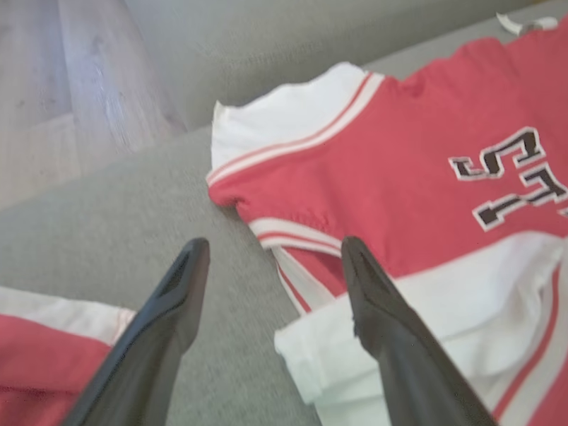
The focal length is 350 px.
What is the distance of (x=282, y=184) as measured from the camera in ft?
0.692

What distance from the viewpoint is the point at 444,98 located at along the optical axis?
257 millimetres

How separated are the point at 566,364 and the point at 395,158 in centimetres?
13.8

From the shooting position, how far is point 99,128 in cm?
90.0

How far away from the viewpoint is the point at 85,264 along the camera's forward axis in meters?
0.205

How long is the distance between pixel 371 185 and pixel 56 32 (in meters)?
1.554

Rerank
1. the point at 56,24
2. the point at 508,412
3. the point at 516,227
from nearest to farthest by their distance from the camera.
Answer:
the point at 508,412
the point at 516,227
the point at 56,24

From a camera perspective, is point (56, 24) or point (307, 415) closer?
point (307, 415)

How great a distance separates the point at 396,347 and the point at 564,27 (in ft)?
1.285

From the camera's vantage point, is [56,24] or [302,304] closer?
[302,304]

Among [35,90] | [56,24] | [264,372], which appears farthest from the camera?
[56,24]

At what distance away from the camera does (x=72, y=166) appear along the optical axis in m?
0.820

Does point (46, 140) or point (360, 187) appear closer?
point (360, 187)

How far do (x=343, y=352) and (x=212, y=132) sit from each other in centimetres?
20.9

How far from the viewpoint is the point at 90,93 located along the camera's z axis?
1.002 metres

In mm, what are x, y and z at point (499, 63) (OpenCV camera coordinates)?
(160, -111, 260)

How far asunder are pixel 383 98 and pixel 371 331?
218 mm

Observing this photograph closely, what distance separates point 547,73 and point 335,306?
264 millimetres

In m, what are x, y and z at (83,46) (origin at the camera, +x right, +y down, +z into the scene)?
(-0.702, -0.582, 1.182)

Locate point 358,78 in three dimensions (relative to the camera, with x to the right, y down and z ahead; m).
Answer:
(0.059, -0.106, 0.276)

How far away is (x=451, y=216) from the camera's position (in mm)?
191

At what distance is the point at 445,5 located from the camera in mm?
484

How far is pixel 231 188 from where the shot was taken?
0.213 meters
